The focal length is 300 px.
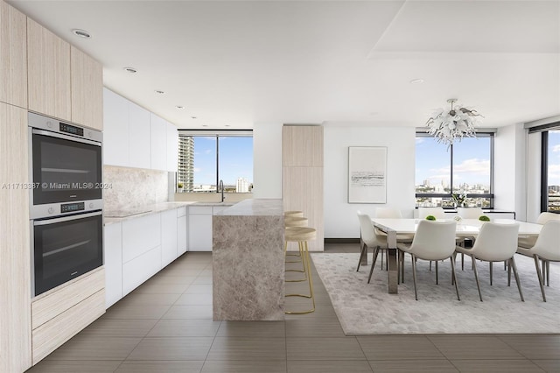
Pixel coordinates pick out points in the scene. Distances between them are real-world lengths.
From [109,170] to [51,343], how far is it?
2561 mm

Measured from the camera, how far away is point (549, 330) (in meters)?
2.70

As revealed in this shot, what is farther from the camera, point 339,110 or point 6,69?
point 339,110

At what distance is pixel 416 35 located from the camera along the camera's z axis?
2.51 m

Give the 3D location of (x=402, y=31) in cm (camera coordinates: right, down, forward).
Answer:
(99, -125, 244)

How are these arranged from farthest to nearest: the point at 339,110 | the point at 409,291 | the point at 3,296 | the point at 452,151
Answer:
the point at 452,151 → the point at 339,110 → the point at 409,291 → the point at 3,296

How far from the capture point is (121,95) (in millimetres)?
3979

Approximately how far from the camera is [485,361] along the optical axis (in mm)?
2244

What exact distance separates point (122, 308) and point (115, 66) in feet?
8.10

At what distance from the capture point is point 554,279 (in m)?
4.15

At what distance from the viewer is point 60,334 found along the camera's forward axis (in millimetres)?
2395

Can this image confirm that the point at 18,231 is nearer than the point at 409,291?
Yes

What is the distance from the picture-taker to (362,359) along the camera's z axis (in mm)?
2250

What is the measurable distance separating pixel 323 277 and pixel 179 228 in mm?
2679

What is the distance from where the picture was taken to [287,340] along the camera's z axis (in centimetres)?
251

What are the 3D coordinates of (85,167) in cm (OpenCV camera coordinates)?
(-174, -17, 271)

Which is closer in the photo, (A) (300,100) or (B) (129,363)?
(B) (129,363)

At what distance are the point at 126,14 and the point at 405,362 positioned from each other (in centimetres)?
318

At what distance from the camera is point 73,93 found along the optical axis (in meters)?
2.57

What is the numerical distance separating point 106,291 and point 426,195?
21.1ft

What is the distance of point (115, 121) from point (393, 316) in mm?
3778

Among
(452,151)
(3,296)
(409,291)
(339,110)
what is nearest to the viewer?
(3,296)

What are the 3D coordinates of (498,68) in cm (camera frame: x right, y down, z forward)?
(229, -123, 318)
